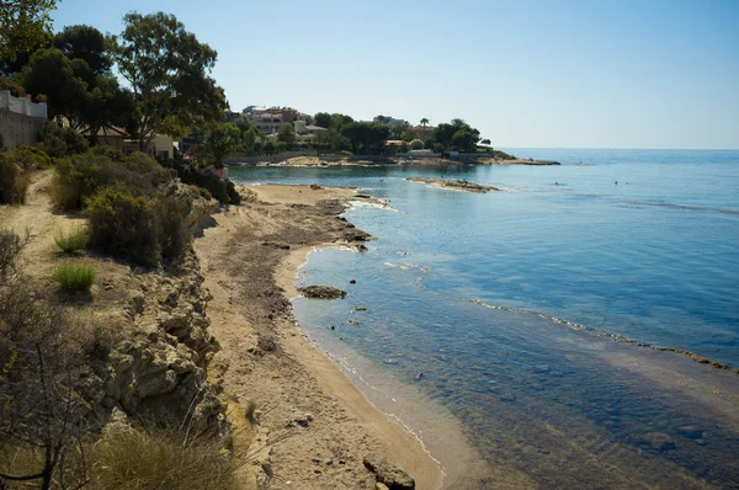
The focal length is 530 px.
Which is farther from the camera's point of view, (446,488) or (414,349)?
(414,349)

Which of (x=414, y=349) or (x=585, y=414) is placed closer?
(x=585, y=414)

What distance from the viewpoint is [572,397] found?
1554cm

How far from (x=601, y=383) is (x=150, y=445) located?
14573 mm

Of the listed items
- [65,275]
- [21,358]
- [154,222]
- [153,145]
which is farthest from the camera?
[153,145]

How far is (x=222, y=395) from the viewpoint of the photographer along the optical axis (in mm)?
11477

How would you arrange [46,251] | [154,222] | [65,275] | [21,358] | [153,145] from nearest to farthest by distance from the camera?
[21,358] → [65,275] → [46,251] → [154,222] → [153,145]

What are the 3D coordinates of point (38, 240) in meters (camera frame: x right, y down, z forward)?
(-8.54, -0.11, 13.67)

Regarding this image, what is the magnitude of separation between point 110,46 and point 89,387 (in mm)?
38050

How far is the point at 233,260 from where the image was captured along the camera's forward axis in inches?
1113

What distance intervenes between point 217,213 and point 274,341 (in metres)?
23.8

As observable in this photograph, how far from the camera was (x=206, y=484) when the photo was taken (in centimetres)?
566

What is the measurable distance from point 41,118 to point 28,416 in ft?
101

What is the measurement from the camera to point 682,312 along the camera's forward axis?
24.2m

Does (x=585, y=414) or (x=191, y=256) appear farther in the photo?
(x=191, y=256)

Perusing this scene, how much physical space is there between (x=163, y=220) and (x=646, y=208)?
6372cm

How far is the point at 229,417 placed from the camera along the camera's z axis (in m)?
11.0

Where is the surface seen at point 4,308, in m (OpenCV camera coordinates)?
(-4.94, 0.86, 7.16)

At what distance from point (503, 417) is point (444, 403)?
1635 millimetres

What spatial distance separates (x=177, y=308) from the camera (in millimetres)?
12664

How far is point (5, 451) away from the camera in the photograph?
4.86 meters

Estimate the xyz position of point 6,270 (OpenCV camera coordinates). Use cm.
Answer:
(-636, 44, 927)

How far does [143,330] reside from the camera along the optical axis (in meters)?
9.95
